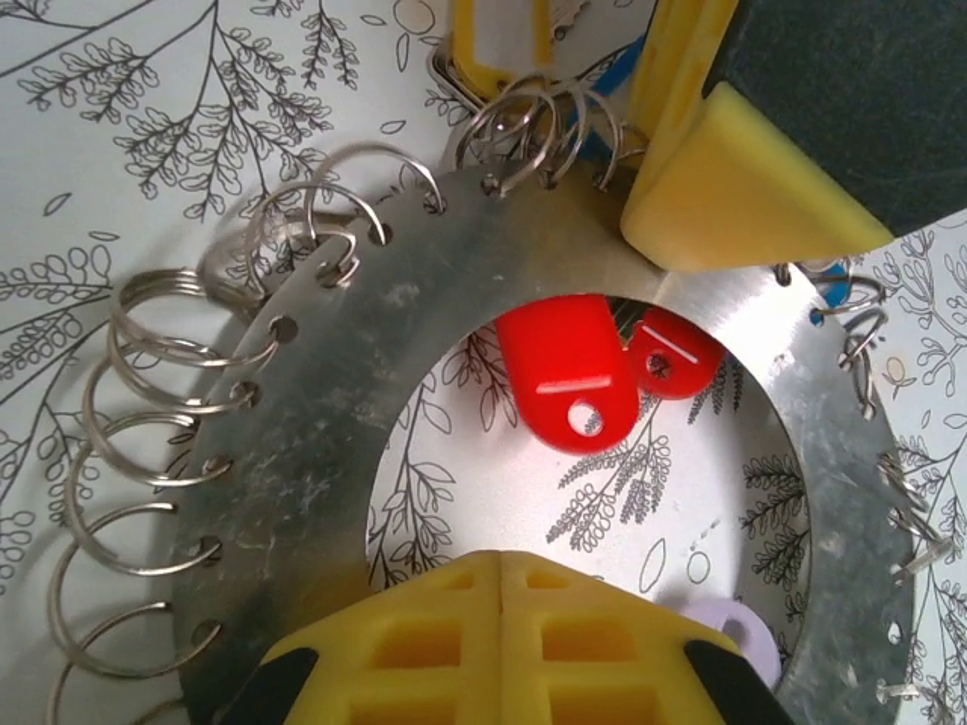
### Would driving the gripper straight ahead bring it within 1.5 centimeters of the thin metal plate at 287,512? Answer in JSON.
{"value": false}

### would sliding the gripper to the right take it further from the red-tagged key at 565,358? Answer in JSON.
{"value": false}

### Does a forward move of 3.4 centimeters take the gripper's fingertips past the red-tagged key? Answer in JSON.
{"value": true}

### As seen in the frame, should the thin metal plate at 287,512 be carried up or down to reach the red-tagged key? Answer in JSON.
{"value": "up"}

